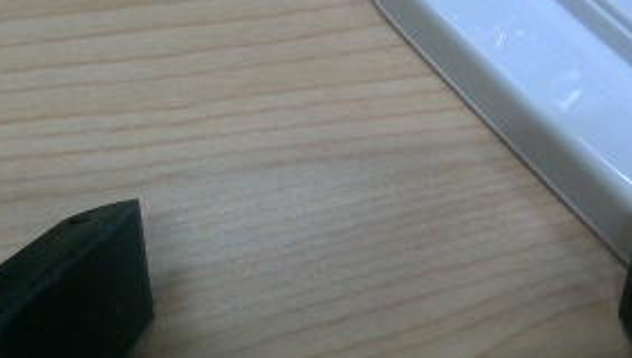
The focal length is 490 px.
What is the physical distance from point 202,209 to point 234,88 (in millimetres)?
33

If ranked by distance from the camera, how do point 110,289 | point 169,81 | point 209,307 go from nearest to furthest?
point 110,289 < point 209,307 < point 169,81

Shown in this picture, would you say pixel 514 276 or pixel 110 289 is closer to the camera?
pixel 110 289

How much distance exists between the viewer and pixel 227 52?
0.425ft

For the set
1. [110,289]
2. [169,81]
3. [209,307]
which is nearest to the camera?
[110,289]

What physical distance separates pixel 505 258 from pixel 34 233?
102 millimetres

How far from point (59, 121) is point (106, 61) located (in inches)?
0.79

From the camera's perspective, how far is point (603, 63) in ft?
0.398

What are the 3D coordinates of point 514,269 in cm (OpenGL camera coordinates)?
(4.2, -1.9, -10.1)

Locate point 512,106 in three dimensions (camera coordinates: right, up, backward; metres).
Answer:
(0.045, 0.017, -0.111)

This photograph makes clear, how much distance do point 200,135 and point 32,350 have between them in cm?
6.6

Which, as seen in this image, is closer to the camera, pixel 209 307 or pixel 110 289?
pixel 110 289

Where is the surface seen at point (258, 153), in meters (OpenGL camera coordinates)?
(-0.013, 0.006, -0.116)

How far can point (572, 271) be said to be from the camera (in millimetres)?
100

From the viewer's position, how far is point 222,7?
5.39 inches

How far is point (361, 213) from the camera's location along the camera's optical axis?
0.108 meters

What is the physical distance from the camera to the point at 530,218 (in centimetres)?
10.6

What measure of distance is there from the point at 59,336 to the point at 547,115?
100mm

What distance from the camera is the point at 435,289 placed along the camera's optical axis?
9.9cm

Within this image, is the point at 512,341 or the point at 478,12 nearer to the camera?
the point at 512,341

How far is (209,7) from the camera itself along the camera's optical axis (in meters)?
0.137

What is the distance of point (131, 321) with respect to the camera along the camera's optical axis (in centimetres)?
8.2
